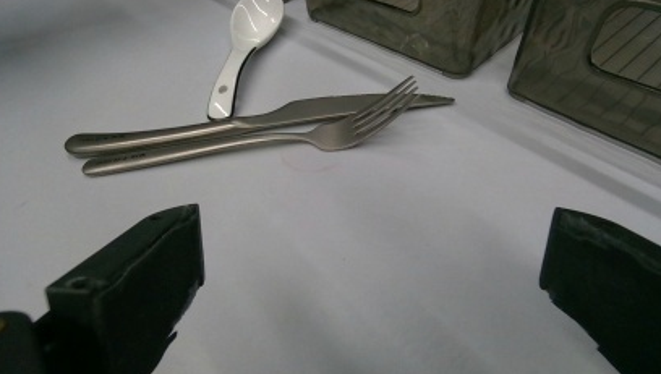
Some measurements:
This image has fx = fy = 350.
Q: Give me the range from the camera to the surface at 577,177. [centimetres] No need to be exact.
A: 16 cm
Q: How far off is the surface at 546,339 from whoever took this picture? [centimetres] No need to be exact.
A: 12 cm
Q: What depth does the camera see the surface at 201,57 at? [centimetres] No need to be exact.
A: 27 cm
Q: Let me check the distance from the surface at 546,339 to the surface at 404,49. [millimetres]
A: 182 mm
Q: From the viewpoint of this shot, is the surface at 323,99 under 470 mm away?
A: yes
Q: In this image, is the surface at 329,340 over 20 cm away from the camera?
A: no
